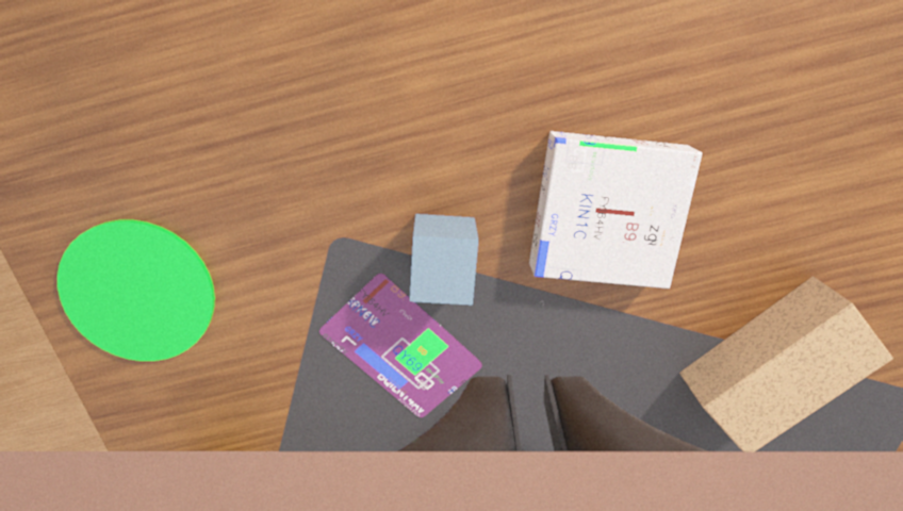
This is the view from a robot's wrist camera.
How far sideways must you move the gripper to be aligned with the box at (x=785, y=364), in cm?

It's 16.5 centimetres to the right.

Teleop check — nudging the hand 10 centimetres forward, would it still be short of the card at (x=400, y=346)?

yes

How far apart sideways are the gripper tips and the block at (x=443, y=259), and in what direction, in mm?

Just about 20 millimetres to the left.

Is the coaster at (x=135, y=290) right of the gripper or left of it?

Left, judging by the image.

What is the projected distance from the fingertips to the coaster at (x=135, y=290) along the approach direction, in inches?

Approximately 9.4 inches.

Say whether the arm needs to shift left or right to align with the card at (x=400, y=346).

The card at (x=400, y=346)? left.

